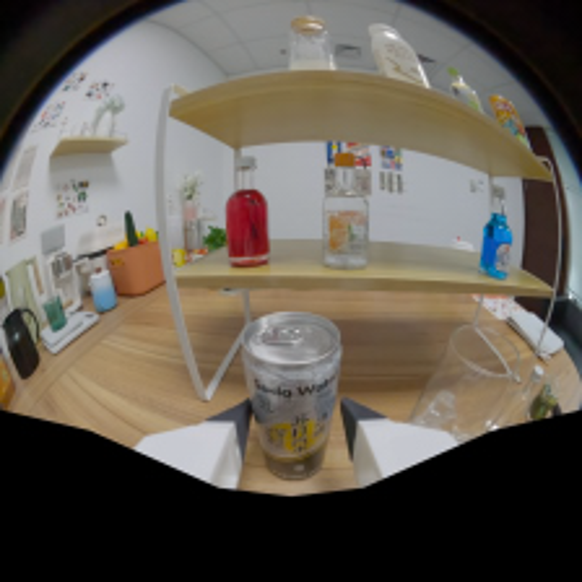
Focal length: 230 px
depth reading for the spot at pixel (281, 139) (cm): 27
depth to the plant at (214, 237) (cm): 131
the two-tier wooden shelf at (378, 271) to the plant at (214, 237) straight line (cm): 129
depth at the spot at pixel (237, 411) (cm): 11
the two-tier wooden shelf at (378, 271) z distance from camera (cm): 18
